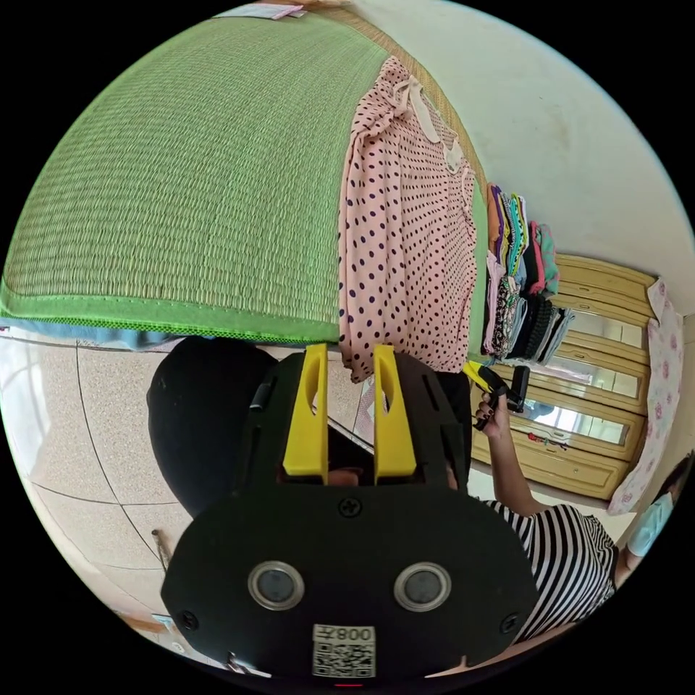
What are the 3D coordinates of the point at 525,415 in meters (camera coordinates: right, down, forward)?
(1.527, 0.539, 1.341)

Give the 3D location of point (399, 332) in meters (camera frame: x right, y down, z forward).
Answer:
(0.067, -0.030, 0.282)

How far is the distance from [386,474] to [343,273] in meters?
0.203

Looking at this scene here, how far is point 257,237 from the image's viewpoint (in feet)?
0.487

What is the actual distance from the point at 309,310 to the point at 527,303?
1.603 meters

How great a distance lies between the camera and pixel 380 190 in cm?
21.9

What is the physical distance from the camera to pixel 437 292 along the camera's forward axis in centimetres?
37.7

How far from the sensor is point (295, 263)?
181mm

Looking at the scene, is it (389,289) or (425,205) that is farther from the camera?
(425,205)

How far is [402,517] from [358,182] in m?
0.302

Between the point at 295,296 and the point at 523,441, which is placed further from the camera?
the point at 523,441

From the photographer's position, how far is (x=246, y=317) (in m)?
0.155

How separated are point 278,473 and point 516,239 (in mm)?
1290

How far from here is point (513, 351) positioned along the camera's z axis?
1173 mm

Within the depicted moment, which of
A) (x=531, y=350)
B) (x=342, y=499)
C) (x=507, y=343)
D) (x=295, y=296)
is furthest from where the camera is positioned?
(x=531, y=350)

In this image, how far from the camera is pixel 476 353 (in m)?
0.819

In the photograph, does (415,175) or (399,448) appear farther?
(415,175)

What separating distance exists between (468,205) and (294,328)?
0.705 m

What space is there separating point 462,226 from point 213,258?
2.127ft

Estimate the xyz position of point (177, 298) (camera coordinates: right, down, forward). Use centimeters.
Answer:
(-12.9, -4.0, 11.4)

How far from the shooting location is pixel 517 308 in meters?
1.109

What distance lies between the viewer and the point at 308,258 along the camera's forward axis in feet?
0.623

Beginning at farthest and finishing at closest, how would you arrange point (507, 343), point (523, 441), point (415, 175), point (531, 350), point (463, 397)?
point (523, 441)
point (531, 350)
point (507, 343)
point (463, 397)
point (415, 175)
